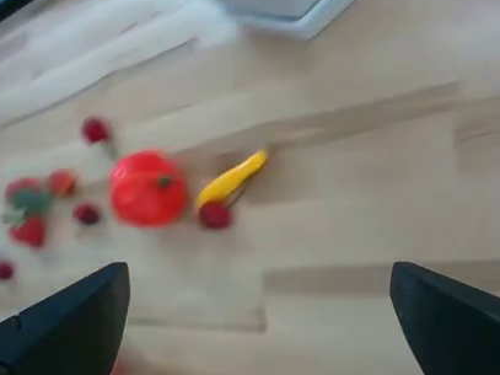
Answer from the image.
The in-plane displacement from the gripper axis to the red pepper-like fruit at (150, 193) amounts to 72 millimeters left and 35 millimeters down.
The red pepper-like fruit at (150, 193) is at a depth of 290 millimeters.
